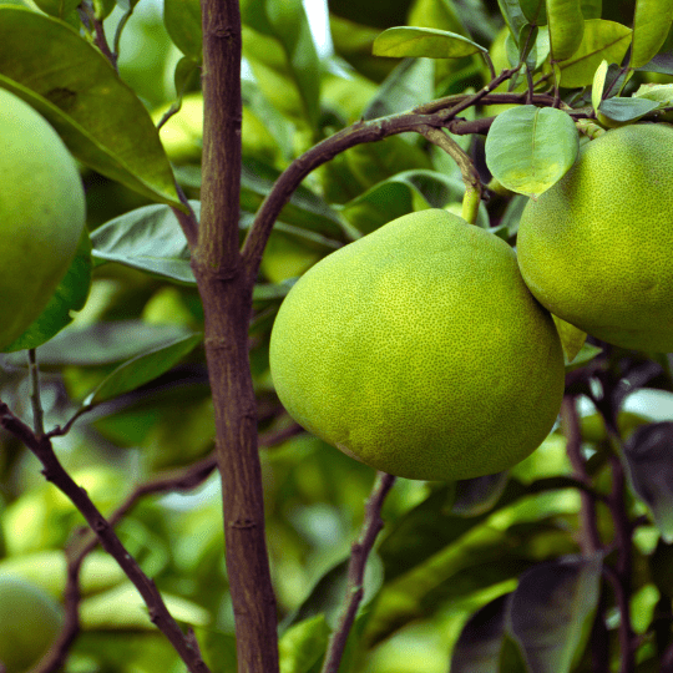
Q: Estimate the camera's range to the green pomelo near (419, 352). Measure in inches. Round it.
A: 20
Q: length the yellow-green leaf near (424, 44) please
Measure in inches. Round it.
A: 2
Q: the green pomelo near (419, 352) how wide
Measure in inches. Round it.
A: 5
Q: How far is the brown branch near (364, 136) to the yellow-green leaf near (424, 44) (inches)? Round it.
A: 2
